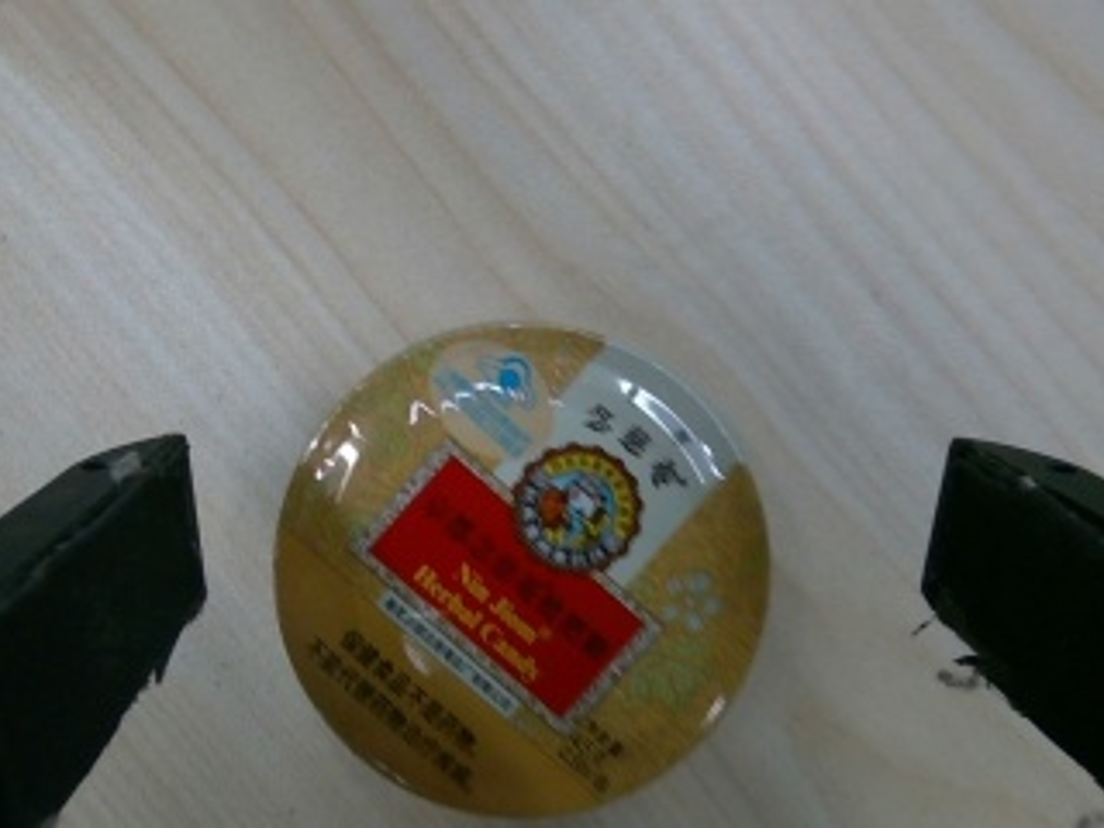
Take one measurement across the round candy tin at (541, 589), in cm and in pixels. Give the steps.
Actual span ≈ 6.7 cm
Opposite edges: (350, 398), (696, 744)
Span in pixels = sqrt((696 - 350)^2 + (744 - 398)^2) = 489 px
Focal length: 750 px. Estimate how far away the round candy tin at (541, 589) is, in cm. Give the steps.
Distance = focal length * actual span / span in pixels = 750 * 6.7 / 489 = 10.3 cm
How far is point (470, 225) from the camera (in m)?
0.125
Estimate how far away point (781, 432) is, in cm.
12.7
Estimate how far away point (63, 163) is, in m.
0.123
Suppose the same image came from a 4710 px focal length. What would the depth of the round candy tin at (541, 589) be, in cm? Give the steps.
Distance = focal length * actual span / span in pixels = 4710 * 6.7 / 489 = 64.5 cm
